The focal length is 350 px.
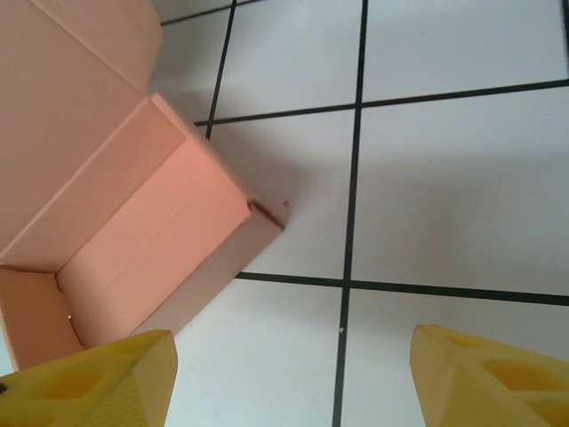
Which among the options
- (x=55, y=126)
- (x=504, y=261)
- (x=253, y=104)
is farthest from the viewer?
(x=253, y=104)

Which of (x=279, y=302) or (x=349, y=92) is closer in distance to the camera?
(x=279, y=302)

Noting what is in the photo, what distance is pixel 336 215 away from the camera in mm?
185

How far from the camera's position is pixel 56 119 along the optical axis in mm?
179

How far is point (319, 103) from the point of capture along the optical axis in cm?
20.9

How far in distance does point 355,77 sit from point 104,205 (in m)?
0.18

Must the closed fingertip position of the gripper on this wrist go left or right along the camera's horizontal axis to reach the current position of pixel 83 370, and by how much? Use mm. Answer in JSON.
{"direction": "left", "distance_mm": 43}

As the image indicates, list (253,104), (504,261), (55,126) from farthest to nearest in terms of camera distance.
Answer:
(253,104), (55,126), (504,261)

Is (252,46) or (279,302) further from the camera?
(252,46)

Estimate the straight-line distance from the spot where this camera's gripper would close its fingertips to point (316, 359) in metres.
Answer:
0.08

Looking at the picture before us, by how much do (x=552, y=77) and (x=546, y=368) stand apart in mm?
157

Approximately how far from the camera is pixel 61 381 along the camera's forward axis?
7.0 centimetres

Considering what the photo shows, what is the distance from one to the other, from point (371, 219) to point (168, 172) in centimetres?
13.7

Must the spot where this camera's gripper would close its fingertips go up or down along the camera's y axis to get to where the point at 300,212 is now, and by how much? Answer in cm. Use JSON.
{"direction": "up", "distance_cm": 3.7}

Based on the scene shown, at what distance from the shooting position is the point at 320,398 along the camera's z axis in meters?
0.16

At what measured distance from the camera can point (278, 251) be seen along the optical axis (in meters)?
0.19

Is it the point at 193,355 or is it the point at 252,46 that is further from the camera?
the point at 252,46

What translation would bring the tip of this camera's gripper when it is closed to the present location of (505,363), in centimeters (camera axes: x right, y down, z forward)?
(4.3, -0.5, -2.3)

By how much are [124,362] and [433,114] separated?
0.578 ft

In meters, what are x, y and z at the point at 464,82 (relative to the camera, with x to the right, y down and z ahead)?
(0.093, -0.070, 0.180)

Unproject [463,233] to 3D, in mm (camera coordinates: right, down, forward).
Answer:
(82, 7, 160)

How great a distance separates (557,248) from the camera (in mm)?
145

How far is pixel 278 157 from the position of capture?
0.21 m

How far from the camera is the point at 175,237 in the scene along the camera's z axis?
0.713ft

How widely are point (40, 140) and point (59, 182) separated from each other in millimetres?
30

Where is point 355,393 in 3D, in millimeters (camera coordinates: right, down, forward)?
(32, 79, 157)

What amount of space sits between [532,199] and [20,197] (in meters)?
0.26
